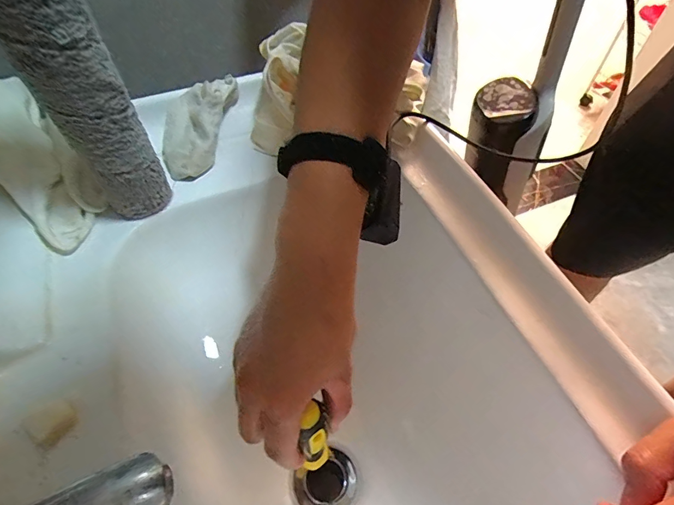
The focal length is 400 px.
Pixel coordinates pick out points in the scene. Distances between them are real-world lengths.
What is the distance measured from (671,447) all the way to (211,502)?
1.069 feet

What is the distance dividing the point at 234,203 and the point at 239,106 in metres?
0.13

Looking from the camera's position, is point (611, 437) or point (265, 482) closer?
point (611, 437)

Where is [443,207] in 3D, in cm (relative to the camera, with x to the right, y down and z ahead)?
(10.5, -4.4, 39.9)

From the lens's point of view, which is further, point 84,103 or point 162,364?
point 162,364

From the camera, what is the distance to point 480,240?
0.38 metres

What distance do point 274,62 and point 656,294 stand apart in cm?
130.8

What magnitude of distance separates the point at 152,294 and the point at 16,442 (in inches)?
5.80

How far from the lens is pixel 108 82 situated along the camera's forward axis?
0.29m

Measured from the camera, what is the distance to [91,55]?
0.27 m

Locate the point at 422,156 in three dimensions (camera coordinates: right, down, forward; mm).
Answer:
(90, -101, 423)

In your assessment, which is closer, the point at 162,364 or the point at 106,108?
the point at 106,108

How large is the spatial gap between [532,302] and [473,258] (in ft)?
0.20

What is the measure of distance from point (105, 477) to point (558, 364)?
0.32 m

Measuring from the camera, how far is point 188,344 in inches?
15.19

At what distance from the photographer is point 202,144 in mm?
416

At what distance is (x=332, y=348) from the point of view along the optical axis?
0.27 meters

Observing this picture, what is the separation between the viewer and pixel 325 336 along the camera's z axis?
0.27m

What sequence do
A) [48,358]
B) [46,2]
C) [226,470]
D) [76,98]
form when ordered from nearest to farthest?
[46,2] → [76,98] → [48,358] → [226,470]

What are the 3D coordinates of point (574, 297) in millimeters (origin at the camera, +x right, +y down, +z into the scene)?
(198, 38, 336)

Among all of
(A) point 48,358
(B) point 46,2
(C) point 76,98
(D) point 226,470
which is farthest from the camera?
(D) point 226,470

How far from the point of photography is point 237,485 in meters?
0.35

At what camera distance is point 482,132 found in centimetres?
73.9
